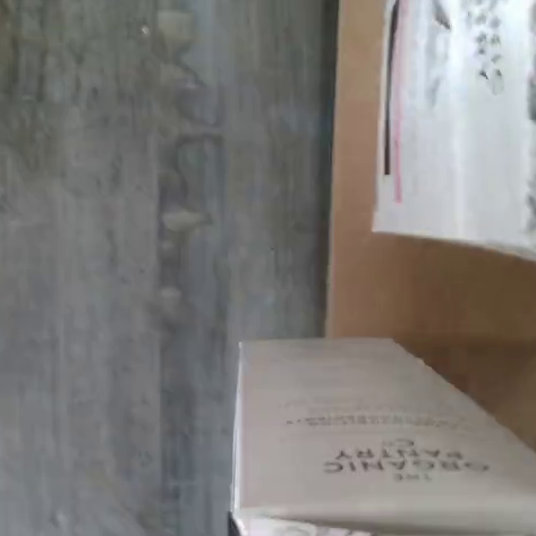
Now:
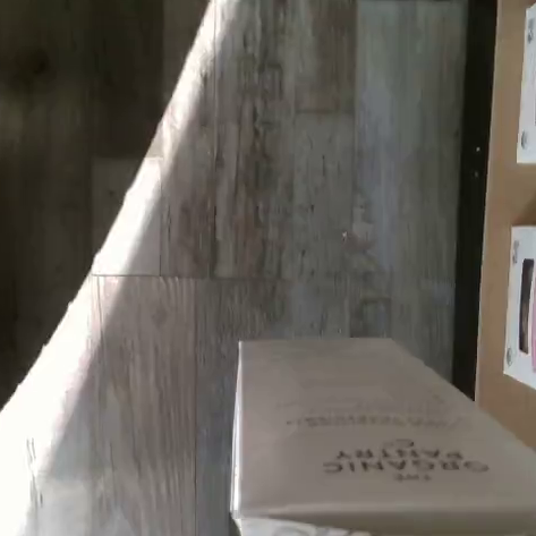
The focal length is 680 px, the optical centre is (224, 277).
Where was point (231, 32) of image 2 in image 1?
out of view
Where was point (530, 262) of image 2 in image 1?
[400, 3]
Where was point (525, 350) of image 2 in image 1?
[388, 172]
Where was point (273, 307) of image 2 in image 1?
[35, 149]
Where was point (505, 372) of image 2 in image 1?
[375, 229]
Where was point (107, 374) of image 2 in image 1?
out of view
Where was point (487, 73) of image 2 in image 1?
out of view
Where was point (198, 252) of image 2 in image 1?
out of view
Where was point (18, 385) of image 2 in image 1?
out of view
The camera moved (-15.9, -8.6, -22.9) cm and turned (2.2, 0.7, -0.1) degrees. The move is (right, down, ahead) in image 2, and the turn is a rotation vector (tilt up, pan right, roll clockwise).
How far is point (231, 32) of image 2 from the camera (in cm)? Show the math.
Same point in image 1: out of view, so can't triangulate
Depth ≈ 61.2 cm
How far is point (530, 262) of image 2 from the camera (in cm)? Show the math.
Same point in image 1: (400, 3)
Lens distortion: small
Without the rotation = (400, 3) rotated by (-2.2, -0.7, 0.1) degrees = (389, 34)
Shift in y = 34 − 262 = -228 px
Pixels from centre = 34 − 277 = -243 px
Depth = (focal length × move down − pixels from centre × move ahead) ÷ shift = (680 × (-8.6) − (-243) × (-22.9)) ÷ (-228) = (-5848 − 5564.7) ÷ (-228) = -11412.7 ÷ (-228) = 50.1 cm
